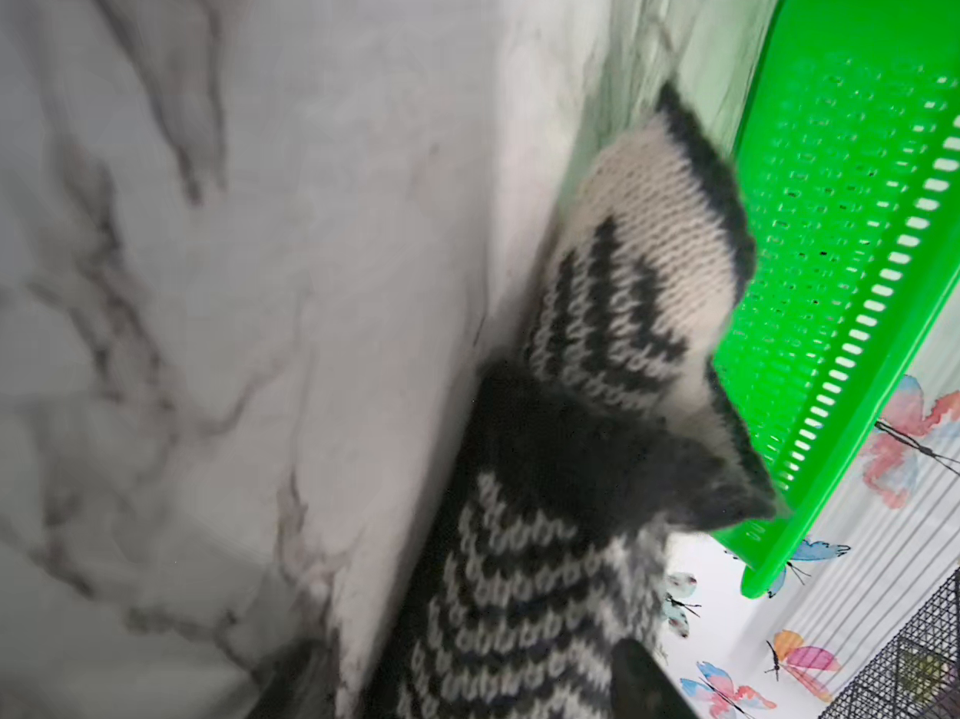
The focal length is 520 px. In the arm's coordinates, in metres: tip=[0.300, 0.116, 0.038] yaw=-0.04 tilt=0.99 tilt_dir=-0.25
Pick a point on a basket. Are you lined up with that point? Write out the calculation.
Basket: at (935, 28)
Going straight down, the gripper lands at: (463, 660)
Gap right in the picture ~ 0.239 m
Gap up in the picture ~ 0.076 m
Picture right, in the arm's axes = (cos(yaw), sin(yaw)) = (cos(-0.04), sin(-0.04)) = (0.999, -0.040)
Picture up, in the arm's axes = (-sin(yaw), cos(yaw)) = (0.040, 0.999)
Move = gap right * picture right + gap up * picture up = 0.239 * (0.999, -0.040) + 0.076 * (0.040, 0.999) = (0.242, 0.066) m
Goal = tip + move = (0.300, 0.116) + (0.242, 0.066) = (0.542, 0.182) m
Distance to move = sqrt(0.242**2 + 0.066**2) = 0.251 m
Lined up (within 0.02 m)? 0.251 >= 0.02, so no
